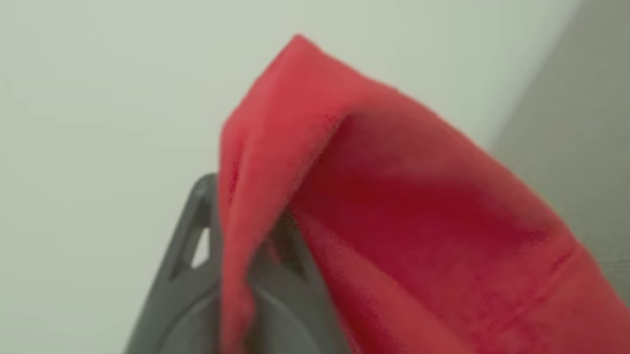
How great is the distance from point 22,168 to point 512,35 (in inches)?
27.25

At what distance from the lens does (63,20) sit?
0.497 meters

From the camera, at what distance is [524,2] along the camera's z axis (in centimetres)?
89.0

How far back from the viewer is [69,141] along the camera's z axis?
490mm

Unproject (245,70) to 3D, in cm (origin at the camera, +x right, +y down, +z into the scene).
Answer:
(-7.2, -11.0, 59.6)

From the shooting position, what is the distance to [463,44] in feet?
2.629

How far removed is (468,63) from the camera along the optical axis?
0.802m

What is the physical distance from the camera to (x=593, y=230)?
0.546 meters

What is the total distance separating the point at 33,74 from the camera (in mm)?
478

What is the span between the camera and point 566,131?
706 mm

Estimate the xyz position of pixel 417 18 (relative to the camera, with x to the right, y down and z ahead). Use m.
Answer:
(0.131, -0.205, 0.757)

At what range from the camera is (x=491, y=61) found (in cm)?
82.8

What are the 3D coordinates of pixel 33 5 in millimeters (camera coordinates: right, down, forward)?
(-252, -152, 483)
